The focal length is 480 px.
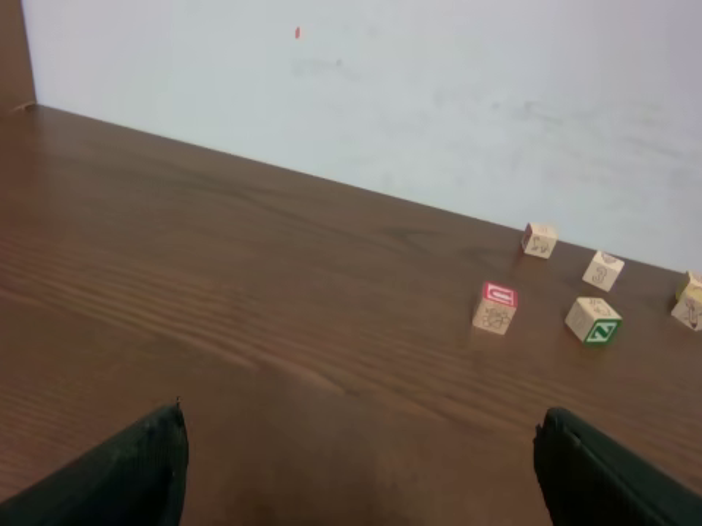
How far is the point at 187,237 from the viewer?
17.97 inches

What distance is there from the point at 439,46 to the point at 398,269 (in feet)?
0.841

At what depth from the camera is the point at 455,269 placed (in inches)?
19.49

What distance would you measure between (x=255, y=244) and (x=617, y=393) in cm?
34.4

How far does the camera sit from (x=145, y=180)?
53.8 cm

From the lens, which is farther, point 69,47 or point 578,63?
point 69,47

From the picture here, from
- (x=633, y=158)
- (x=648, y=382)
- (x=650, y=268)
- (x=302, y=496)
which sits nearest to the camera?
(x=302, y=496)

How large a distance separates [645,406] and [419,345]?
0.612ft

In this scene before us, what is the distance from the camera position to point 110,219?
45.6 centimetres

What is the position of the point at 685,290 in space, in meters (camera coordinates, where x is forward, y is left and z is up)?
(0.488, -0.353, -0.029)

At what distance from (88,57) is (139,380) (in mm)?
501

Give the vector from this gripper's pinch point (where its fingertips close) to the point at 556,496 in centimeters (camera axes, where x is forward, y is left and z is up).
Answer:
(-1.0, -3.6, -0.9)

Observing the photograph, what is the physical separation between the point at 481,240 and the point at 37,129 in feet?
1.864

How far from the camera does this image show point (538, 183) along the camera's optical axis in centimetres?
57.1

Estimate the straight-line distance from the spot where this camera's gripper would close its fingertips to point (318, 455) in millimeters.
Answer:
206

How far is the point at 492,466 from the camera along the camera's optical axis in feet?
0.976

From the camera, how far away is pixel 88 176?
0.520 meters

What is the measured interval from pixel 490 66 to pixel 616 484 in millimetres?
531

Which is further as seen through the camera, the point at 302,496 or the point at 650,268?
the point at 650,268

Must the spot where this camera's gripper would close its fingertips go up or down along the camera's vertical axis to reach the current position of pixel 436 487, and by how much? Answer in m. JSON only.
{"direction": "down", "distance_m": 0.099}

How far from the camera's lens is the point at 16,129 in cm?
58.9

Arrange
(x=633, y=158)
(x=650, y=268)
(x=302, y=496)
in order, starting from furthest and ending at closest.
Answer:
(x=650, y=268) > (x=633, y=158) > (x=302, y=496)

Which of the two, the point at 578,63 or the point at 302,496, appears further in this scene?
the point at 578,63

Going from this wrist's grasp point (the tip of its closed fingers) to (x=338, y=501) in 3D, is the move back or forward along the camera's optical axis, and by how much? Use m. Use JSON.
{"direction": "forward", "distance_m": 0.165}

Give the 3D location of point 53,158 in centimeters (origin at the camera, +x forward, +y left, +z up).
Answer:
(54.1, 33.6, 11.8)

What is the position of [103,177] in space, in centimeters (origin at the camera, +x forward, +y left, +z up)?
(52.6, 27.2, 9.4)

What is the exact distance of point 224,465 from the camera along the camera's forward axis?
0.267 meters
